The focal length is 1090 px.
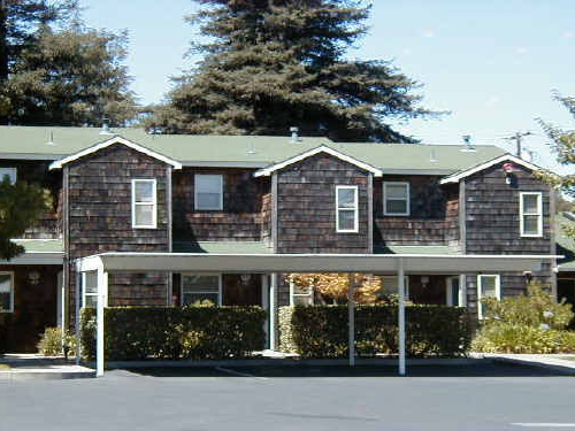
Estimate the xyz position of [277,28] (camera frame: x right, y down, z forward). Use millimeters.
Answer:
(-474, -9078, 52593)

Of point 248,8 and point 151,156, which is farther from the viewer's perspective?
point 248,8

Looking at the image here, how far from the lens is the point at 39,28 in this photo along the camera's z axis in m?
53.4

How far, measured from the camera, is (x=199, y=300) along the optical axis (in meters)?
33.2

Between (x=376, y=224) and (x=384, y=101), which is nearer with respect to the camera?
(x=376, y=224)

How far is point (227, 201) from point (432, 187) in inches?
268

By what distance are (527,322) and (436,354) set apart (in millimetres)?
5176

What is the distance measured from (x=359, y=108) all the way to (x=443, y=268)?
85.3ft

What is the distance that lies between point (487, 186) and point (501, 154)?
1.29m

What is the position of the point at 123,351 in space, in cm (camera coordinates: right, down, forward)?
(-401, 332, 2650)

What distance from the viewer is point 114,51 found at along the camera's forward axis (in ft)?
200

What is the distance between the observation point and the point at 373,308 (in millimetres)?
28793

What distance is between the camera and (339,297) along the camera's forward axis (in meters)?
33.7

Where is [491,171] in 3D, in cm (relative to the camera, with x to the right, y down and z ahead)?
(643, -138, 3433)

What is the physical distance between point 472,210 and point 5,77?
88.5 feet

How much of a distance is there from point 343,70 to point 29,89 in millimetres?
14815

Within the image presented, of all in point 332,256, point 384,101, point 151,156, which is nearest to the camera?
point 332,256

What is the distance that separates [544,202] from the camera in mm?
34643

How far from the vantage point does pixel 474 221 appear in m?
34.3

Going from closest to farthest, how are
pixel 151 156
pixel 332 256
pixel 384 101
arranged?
pixel 332 256 → pixel 151 156 → pixel 384 101

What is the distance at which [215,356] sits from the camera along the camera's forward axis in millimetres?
27270

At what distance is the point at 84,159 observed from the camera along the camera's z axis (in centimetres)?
3134

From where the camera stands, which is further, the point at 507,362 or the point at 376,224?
the point at 376,224
